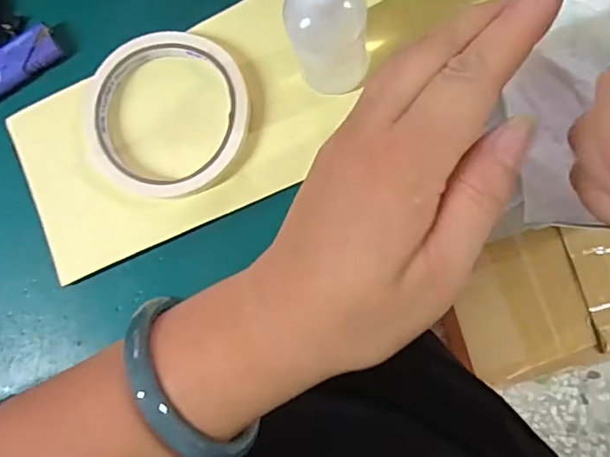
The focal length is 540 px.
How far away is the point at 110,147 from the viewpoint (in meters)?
0.299

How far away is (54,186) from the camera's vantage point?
1.001ft

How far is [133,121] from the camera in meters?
0.307

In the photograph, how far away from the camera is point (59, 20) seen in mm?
322

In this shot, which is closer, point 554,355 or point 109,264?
point 109,264

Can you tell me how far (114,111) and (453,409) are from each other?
27.4 centimetres

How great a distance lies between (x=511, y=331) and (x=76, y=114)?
2.334 ft

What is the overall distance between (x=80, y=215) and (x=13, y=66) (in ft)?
0.321

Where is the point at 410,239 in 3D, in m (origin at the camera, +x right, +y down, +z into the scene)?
(0.033, 0.003, 0.172)

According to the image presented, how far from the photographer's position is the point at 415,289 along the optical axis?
17.2 centimetres

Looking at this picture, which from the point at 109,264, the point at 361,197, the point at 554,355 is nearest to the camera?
the point at 361,197

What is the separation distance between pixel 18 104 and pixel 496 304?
2.342 ft

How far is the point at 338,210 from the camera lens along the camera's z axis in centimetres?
18.4

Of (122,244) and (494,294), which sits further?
(494,294)

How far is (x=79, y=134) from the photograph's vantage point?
303mm

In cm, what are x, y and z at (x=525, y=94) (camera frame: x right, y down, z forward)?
(10.7, -6.5, 26.8)

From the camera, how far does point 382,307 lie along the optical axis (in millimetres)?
176

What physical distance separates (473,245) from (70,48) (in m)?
0.267

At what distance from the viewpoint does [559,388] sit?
0.967 metres

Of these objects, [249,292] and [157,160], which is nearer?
[249,292]

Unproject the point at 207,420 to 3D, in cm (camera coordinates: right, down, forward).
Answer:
(-3.5, 7.0, 19.3)

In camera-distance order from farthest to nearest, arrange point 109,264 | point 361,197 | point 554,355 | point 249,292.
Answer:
point 554,355
point 109,264
point 249,292
point 361,197

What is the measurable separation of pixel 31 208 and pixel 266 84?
0.155 m
